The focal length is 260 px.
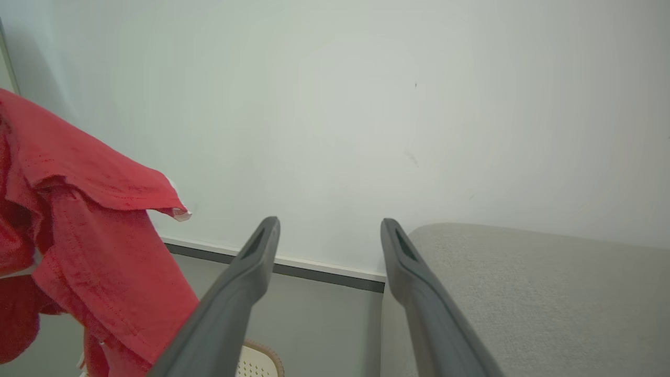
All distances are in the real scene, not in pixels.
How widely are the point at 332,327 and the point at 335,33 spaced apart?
0.715 metres

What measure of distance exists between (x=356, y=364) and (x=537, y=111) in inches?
27.46

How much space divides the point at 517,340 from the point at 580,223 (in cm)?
54.7

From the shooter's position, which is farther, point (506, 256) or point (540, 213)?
point (540, 213)

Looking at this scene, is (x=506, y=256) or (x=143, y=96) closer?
(x=506, y=256)

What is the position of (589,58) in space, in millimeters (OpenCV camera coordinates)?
(511, -299, 465)

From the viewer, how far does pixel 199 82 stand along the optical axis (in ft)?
2.103

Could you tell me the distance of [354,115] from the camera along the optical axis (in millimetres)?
605

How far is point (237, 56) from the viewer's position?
597 millimetres

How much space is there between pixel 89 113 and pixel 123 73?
7.90 inches

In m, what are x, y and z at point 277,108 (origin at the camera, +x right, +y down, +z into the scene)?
(-0.139, -0.251, 0.631)

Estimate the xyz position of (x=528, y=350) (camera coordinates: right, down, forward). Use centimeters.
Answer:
(20.2, 14.6, 24.9)

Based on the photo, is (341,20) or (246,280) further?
(341,20)

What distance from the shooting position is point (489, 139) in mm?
567

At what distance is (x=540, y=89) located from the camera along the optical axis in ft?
1.664

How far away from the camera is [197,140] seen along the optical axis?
0.710 meters

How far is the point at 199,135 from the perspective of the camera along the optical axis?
0.702 m

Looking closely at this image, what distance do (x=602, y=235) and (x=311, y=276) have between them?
0.795 meters

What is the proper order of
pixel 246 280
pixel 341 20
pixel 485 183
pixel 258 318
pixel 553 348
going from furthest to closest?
pixel 258 318
pixel 485 183
pixel 341 20
pixel 553 348
pixel 246 280

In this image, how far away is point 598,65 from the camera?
1.527 ft

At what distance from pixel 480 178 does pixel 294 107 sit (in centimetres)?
48.6

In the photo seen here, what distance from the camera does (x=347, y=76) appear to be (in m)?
0.571

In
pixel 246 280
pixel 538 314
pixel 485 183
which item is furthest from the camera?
pixel 485 183
